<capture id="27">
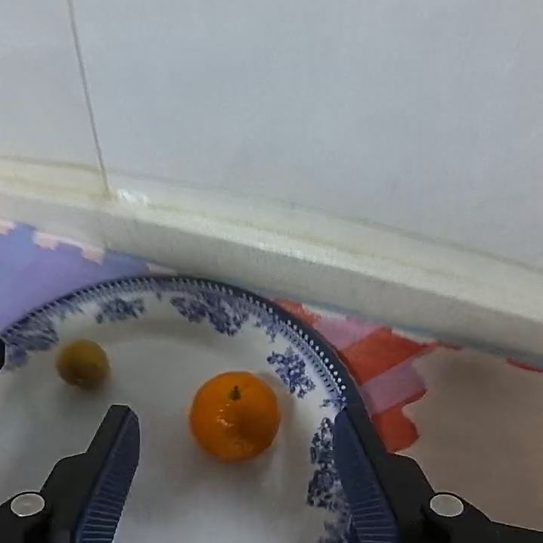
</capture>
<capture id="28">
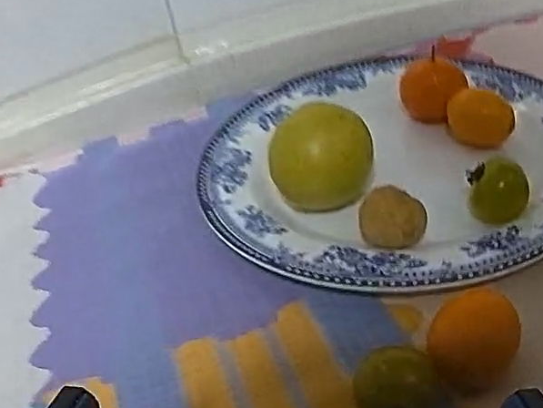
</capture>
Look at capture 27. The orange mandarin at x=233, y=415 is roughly 0.041m across.
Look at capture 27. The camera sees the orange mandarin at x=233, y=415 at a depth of 0.189m.
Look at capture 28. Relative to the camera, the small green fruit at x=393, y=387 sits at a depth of 0.165m.
